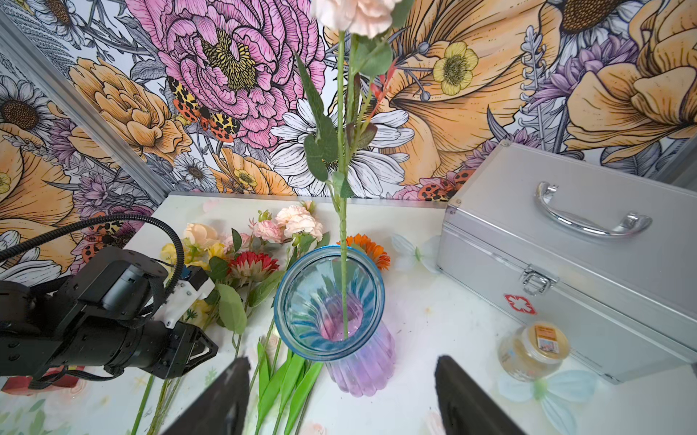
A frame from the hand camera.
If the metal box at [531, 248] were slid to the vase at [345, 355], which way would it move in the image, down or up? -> down
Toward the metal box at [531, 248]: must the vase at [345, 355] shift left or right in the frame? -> right
